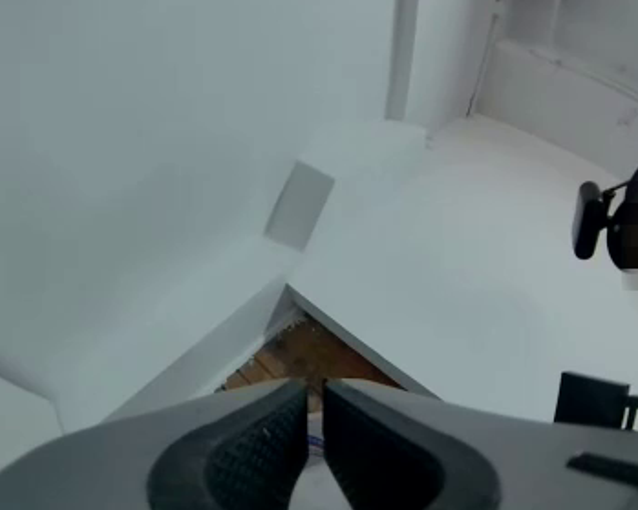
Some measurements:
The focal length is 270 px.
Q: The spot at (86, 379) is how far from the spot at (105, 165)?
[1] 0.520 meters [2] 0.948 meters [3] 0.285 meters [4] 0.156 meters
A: [1] 0.520 meters
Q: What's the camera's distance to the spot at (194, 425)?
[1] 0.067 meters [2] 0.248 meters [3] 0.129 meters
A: [1] 0.067 meters
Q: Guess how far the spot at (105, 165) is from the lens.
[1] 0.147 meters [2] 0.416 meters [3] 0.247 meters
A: [2] 0.416 meters
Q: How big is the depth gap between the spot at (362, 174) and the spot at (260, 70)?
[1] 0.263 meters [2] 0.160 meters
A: [1] 0.263 meters
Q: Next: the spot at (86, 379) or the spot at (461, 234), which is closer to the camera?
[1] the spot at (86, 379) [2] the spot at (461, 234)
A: [1] the spot at (86, 379)
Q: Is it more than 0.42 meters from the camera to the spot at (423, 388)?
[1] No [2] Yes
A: [2] Yes
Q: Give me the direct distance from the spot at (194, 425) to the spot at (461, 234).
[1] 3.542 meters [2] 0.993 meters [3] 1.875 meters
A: [2] 0.993 meters
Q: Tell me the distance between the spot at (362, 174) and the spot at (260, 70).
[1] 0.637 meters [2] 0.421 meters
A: [2] 0.421 meters
